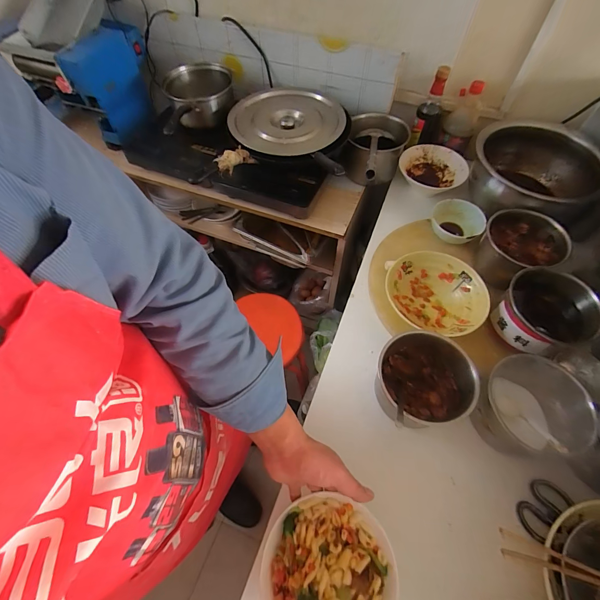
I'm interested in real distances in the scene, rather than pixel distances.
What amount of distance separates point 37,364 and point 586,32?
1.001 m

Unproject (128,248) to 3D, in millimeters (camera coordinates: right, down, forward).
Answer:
(-140, -42, 259)

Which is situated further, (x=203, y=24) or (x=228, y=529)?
(x=228, y=529)

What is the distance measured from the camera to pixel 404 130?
2.716 feet

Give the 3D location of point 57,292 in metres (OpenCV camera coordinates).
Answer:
(-0.131, -0.004, 0.171)

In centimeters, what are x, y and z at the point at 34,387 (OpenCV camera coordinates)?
(-14.4, 4.7, 17.2)

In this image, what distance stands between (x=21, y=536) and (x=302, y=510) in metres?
0.345

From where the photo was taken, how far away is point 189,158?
82.5 cm

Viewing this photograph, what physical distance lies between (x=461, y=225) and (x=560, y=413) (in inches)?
16.80

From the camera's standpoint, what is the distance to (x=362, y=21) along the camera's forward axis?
2.785ft

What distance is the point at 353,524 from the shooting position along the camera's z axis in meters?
0.440

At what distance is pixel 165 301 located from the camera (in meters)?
0.321

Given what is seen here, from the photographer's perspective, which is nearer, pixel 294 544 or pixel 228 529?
pixel 294 544

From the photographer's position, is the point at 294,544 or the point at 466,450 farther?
the point at 466,450

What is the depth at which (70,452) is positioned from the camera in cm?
18.4

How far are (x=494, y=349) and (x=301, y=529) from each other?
0.463m

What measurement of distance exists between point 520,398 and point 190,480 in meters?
0.558

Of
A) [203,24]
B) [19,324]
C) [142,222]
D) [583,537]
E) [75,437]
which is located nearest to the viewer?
[19,324]

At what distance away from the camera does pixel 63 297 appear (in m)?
0.177

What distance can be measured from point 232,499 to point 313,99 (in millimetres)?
1257

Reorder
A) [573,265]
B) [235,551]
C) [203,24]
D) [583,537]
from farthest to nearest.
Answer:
[235,551], [203,24], [573,265], [583,537]

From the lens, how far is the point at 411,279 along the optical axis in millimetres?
661

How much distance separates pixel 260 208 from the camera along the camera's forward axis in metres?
0.814
